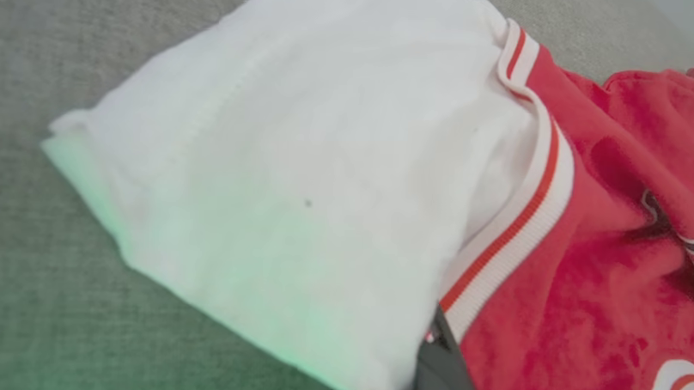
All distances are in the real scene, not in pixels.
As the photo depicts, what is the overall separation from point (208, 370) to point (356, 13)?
0.331 ft

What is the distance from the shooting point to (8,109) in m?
0.095

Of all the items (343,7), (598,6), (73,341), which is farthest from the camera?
(598,6)

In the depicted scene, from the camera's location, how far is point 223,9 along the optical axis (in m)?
0.124

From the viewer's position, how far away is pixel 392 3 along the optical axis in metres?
0.131

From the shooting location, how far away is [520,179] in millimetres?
106

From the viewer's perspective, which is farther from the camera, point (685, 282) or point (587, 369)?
point (685, 282)

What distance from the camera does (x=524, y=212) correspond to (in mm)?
102

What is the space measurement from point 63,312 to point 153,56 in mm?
62

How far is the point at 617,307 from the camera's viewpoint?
12.5 cm

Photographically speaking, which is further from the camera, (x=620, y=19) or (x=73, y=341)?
(x=620, y=19)

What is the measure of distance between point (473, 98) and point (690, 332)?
14.1cm

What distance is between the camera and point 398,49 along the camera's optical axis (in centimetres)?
12.3

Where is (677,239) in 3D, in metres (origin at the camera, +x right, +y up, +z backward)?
(0.132, -0.017, -0.150)

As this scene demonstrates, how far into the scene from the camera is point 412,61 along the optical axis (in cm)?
12.3

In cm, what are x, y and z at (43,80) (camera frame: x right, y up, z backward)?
(-6.5, 2.5, -10.0)

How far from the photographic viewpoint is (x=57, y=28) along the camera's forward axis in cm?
10.5

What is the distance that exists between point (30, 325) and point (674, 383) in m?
0.178

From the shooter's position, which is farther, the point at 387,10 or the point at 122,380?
the point at 387,10

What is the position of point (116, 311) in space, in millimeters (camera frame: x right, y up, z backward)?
(-46, -24, -91)

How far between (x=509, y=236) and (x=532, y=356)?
36 millimetres

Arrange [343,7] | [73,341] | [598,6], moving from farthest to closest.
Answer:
1. [598,6]
2. [343,7]
3. [73,341]

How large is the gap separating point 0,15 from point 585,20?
0.258 m
